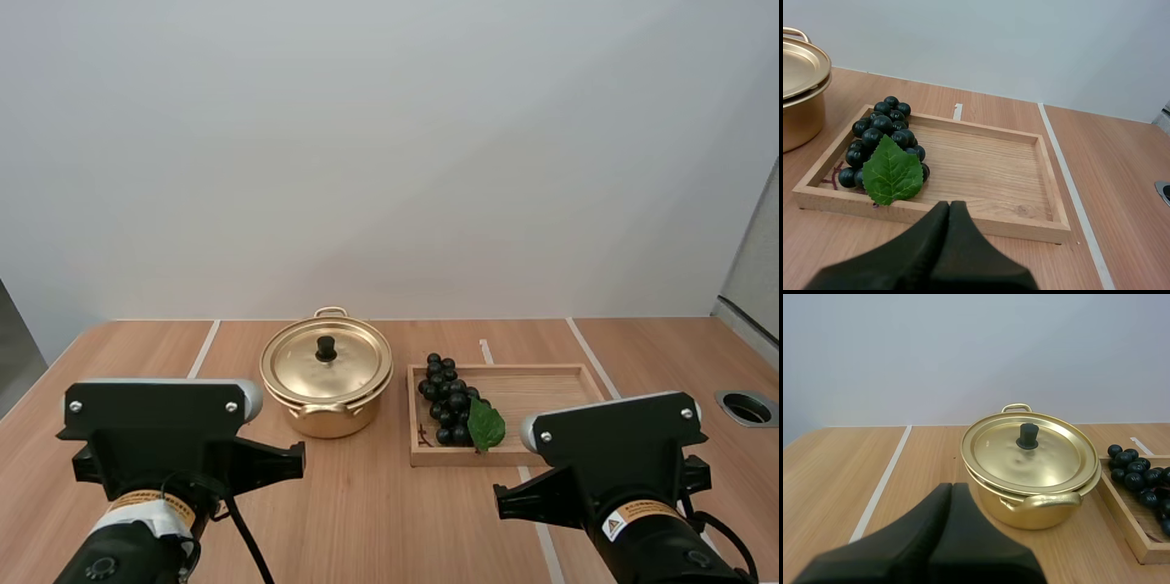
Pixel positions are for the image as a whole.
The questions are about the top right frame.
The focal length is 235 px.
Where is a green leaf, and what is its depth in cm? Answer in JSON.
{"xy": [892, 174], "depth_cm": 21.3}
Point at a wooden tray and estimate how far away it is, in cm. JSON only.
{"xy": [982, 161], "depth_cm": 30.8}
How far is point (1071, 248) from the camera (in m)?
0.24
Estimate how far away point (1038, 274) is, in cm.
21.4
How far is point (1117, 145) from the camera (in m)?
0.42
